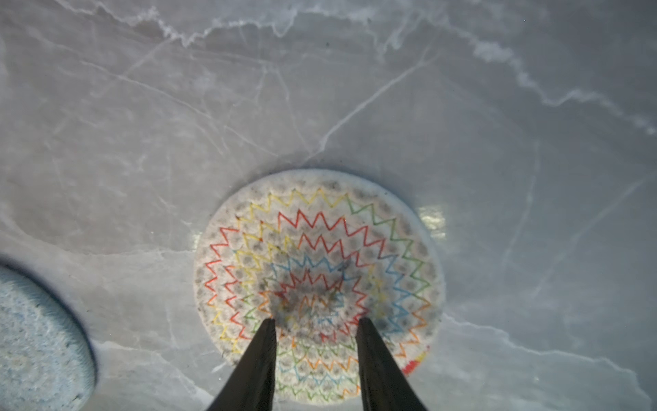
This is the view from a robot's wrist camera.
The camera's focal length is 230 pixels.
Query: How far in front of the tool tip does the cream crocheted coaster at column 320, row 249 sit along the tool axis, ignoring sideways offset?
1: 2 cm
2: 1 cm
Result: 2
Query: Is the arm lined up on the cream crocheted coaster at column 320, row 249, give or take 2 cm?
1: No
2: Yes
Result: 1
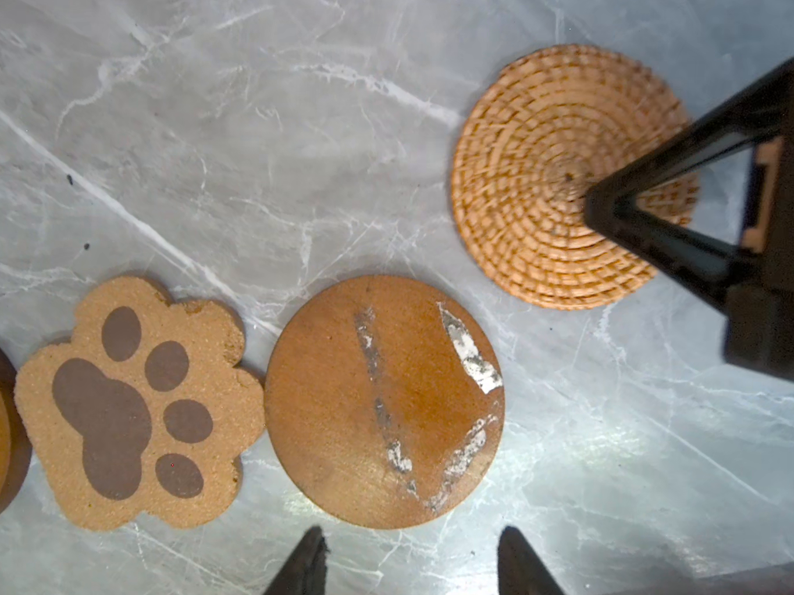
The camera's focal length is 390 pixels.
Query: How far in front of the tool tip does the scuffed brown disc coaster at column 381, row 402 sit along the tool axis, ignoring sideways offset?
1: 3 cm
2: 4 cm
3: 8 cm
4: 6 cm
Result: 3
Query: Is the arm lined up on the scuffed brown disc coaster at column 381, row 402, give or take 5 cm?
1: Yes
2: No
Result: 1
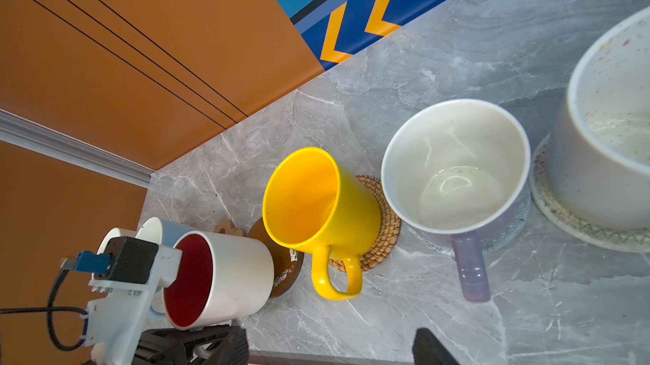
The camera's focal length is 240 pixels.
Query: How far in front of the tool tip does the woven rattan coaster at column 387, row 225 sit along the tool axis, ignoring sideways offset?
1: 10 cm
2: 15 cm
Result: 2
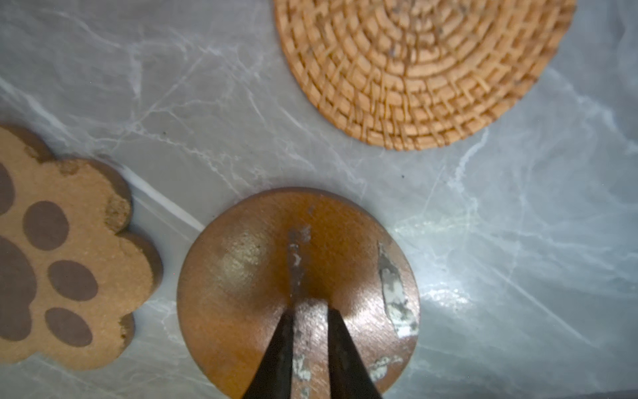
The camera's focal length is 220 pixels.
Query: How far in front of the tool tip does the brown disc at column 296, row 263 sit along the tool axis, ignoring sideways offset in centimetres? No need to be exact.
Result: 1 cm
